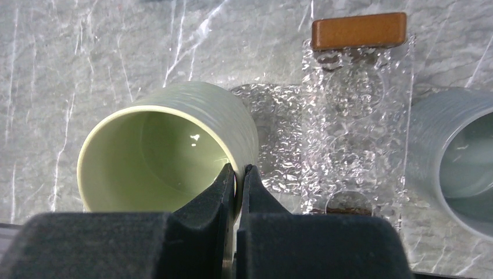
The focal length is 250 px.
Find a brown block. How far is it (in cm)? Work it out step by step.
Pixel: (358, 31)
Edge pixels: (311, 35), (406, 28)
Apparent size = sqrt((406 - 311)^2 + (35 - 28)^2) = 95 px
Physical size: about 5.9 cm
Depth = focal length * physical size / apparent size = 250 * 5.9 / 95 = 15.5 cm
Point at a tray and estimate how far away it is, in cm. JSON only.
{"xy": [349, 104], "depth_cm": 18.6}
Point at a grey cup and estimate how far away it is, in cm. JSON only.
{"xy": [453, 157], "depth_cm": 23.3}
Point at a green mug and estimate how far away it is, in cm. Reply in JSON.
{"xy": [168, 145], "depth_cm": 19.2}
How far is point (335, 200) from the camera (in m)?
0.201
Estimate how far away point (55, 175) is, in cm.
36.3
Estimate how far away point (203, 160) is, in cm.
19.8
